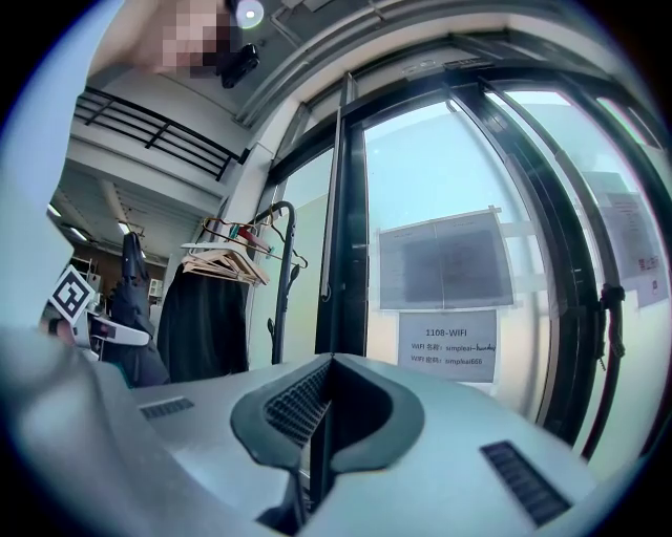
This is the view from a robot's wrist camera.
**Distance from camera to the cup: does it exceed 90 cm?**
Not in the image.

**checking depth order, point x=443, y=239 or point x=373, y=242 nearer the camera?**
point x=443, y=239

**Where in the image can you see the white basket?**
Not visible.

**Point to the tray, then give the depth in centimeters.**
Not found.

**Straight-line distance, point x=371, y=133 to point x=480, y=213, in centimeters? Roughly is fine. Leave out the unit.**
82

